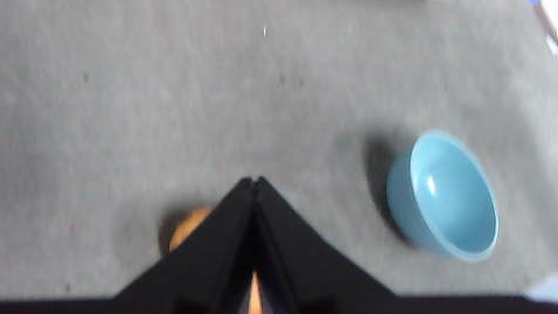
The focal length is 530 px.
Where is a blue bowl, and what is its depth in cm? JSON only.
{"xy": [439, 197], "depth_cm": 55.4}
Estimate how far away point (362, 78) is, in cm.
57.9
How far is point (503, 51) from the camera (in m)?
0.809
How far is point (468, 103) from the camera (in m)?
0.688
